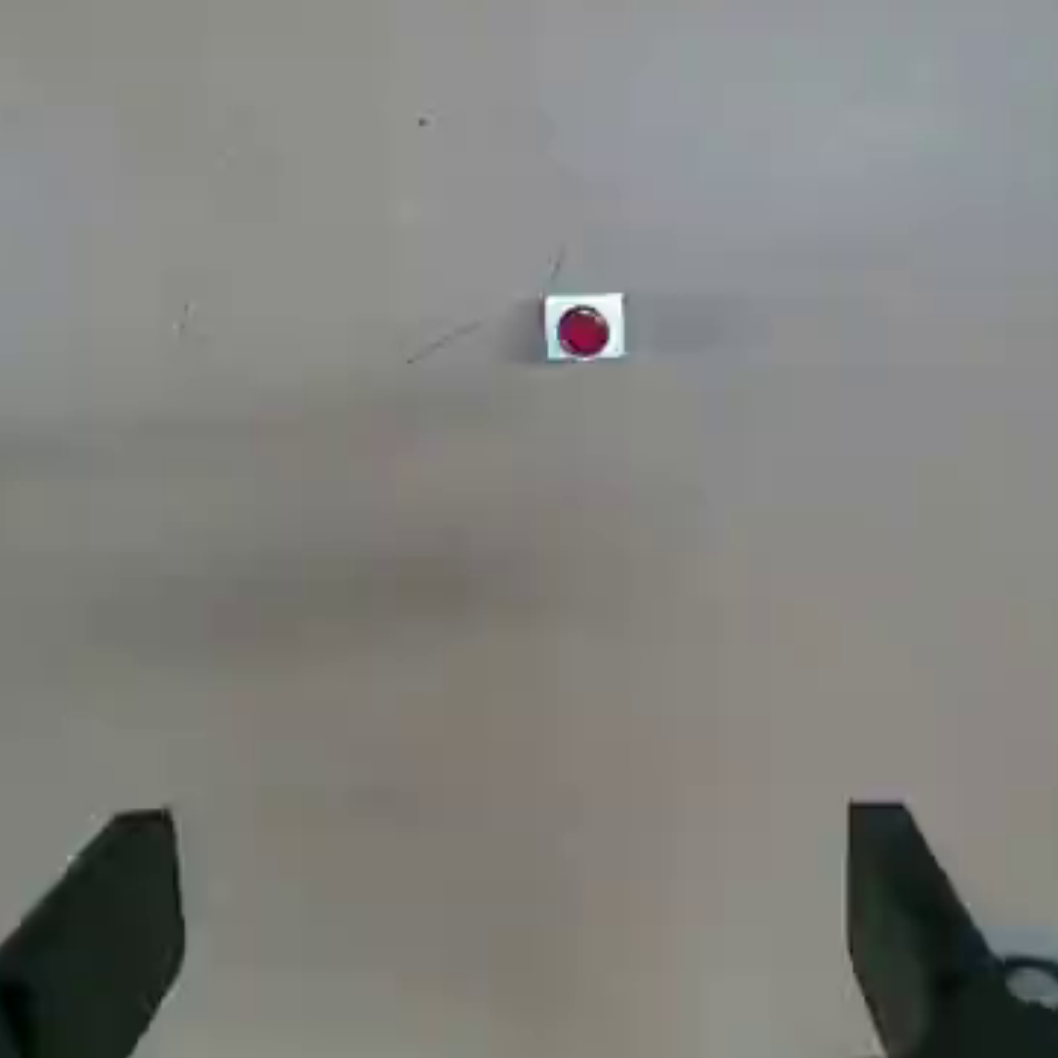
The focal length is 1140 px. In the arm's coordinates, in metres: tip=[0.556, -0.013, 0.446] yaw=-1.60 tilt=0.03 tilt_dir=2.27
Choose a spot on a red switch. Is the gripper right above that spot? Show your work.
Red switch: pixel (581, 329)
Going straight down, the gripper lands at: (595, 402)
Error right in the image ≈ -0.004 m
Error up in the image ≈ 0.043 m
Image right, in the arm's axes = (cos(yaw), sin(yaw)) = (cos(-1.60), sin(-1.60)) = (-0.029, -1.000)
Image up, in the arm's axes = (-sin(yaw), cos(yaw)) = (1.000, -0.029)
Move = error right * image right + error up * image up = -0.004 * (-0.029, -1.000) + 0.043 * (1.000, -0.029) = (0.043, 0.003) m
New position = tip + move = (0.556, -0.013) + (0.043, 0.003) = (0.599, -0.010) m
Length of the move = sqrt(0.043^2 + 0.003^2) = 0.043 m
Lined up (within 0.02 m)? 0.043 >= 0.02, so no
